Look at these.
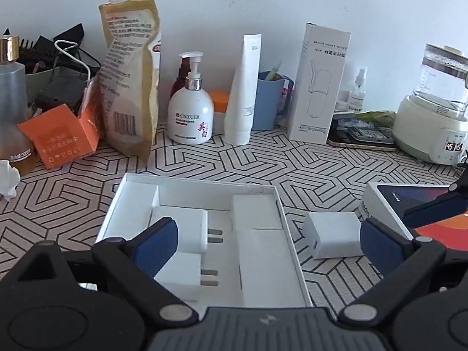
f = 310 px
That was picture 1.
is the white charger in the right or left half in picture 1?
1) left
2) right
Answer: 2
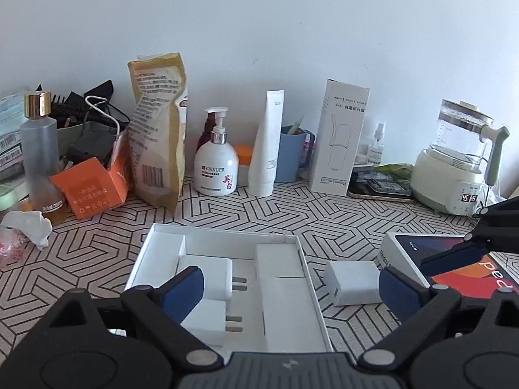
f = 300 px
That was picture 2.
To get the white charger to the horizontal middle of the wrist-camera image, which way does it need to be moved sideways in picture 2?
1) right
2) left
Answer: 2
